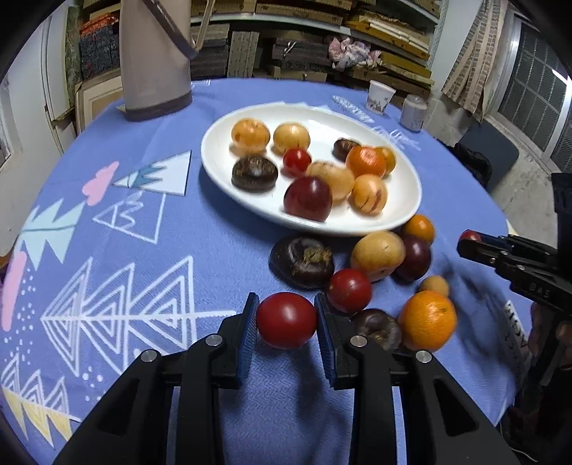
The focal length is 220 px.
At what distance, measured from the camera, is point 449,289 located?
17.7 cm

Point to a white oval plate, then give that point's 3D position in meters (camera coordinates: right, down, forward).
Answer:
(400, 218), at (0.101, -0.022, 0.176)

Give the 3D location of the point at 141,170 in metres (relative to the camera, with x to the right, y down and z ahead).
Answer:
(-0.182, -0.092, 0.221)

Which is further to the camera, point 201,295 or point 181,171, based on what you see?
point 181,171

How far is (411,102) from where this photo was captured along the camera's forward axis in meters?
0.40

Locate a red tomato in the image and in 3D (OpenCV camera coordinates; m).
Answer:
(287, 320), at (0.000, 0.037, 0.101)

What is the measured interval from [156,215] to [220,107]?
0.974 ft

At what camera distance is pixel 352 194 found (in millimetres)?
206

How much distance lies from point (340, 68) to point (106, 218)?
1.44 metres

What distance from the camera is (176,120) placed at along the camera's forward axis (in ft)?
1.03

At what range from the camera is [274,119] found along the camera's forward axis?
28.9 cm

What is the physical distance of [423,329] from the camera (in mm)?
119

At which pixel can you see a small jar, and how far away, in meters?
[413,113], 0.414 meters

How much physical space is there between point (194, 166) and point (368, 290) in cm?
22.5

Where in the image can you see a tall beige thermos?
[154,61]

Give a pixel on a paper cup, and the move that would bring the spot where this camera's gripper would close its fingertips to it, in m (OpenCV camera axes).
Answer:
[380,97], offset (0.241, -0.412, 0.307)

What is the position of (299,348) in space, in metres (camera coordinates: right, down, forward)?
(0.009, 0.069, 0.133)

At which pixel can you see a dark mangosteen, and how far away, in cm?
(302, 261), 15.1 cm

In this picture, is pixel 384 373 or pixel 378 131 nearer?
pixel 384 373

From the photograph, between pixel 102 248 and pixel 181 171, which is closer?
pixel 102 248

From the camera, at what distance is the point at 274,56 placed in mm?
966

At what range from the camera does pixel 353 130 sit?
0.30 meters

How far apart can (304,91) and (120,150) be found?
0.48m
